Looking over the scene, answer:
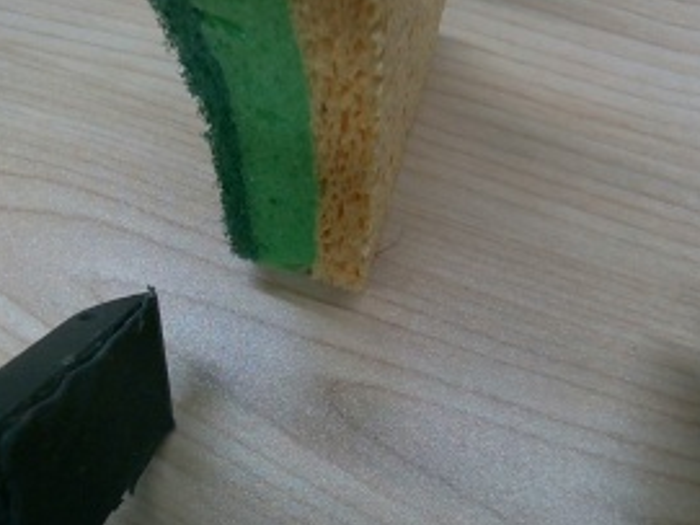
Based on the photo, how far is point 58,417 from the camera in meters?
0.061

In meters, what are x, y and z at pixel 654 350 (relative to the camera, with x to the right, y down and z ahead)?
(0.055, 0.016, 0.096)

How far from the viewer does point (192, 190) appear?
0.120 metres

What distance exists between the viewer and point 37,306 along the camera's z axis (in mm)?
110

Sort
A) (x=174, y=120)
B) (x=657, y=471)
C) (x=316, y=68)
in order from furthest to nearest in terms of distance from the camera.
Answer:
(x=174, y=120) > (x=657, y=471) > (x=316, y=68)

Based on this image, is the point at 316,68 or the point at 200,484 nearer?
the point at 316,68

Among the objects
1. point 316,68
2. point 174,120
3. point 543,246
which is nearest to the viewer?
point 316,68

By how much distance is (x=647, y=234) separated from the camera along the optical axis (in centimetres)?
10.8

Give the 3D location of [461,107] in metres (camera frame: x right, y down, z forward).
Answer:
(0.025, -0.035, 0.126)

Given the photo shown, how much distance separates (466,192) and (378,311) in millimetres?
32

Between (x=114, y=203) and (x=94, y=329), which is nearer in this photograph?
(x=94, y=329)

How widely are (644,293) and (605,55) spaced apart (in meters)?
0.063

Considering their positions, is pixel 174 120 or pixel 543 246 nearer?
pixel 543 246

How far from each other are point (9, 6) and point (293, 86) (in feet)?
0.418

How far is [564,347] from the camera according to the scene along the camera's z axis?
0.321 ft

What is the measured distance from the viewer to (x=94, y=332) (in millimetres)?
72

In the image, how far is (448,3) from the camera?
143 millimetres

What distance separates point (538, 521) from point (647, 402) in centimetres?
2.8

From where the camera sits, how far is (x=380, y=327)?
10.3 centimetres

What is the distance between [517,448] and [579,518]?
1.4 centimetres

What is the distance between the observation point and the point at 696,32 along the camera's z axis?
133 mm

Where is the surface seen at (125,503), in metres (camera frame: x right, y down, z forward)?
(-0.036, 0.039, 0.092)
